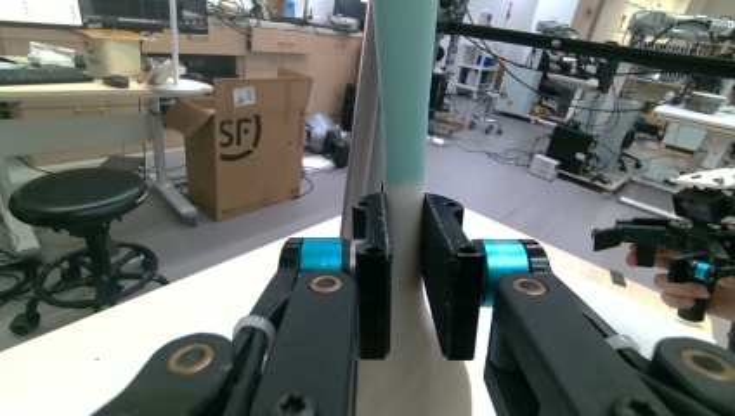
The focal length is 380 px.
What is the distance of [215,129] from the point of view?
1.628m

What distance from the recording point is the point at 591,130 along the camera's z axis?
3095mm

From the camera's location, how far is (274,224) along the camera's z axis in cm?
187.2

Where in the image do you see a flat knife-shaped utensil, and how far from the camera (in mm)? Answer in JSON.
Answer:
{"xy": [403, 96], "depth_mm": 85}

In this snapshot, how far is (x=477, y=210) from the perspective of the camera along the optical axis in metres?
2.397

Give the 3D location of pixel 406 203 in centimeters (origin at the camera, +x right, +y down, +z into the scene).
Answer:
(1.0, -0.1, 9.4)

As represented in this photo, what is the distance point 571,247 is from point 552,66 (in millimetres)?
3381

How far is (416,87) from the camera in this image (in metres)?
0.086

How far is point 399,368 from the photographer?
0.094 meters

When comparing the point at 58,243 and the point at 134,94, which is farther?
the point at 58,243

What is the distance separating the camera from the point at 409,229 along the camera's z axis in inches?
3.76

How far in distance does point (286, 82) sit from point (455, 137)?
2.501 m

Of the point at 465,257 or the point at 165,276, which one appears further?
the point at 165,276

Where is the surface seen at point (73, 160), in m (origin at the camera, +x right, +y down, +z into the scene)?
(-1.680, -0.274, 2.129)

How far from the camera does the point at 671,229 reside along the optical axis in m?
0.403

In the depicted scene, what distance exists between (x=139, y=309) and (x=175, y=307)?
39 mm

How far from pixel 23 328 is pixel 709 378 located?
5.059 feet

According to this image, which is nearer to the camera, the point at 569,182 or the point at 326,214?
the point at 326,214
